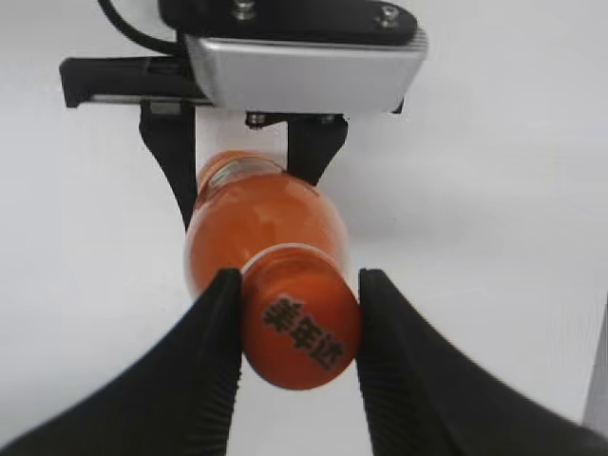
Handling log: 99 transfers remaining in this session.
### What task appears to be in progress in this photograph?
A gripper appears to be grasping a bottle-like object by its cap while another mechanism holds its other end.

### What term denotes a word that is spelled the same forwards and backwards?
A palindrome

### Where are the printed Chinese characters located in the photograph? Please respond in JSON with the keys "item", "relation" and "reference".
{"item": "Chinese characters", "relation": "on", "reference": "round orange cap"}

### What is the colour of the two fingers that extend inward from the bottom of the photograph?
The two fingers are black.

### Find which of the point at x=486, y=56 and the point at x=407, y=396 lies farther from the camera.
The point at x=486, y=56

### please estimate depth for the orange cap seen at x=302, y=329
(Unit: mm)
104mm

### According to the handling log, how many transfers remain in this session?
99 transfers

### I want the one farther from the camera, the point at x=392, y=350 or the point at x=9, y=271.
The point at x=9, y=271

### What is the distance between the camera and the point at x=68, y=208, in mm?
315mm

